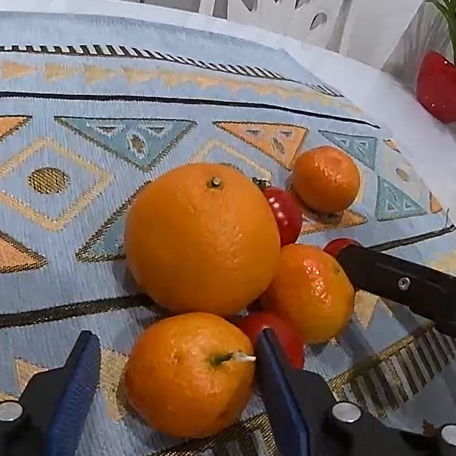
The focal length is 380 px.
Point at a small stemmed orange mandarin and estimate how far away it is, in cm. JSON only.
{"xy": [190, 373], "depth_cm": 10.2}
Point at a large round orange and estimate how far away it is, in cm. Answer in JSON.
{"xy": [201, 239], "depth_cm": 12.0}
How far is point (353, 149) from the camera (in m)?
0.29
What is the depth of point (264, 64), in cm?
37.4
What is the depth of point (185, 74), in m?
0.27
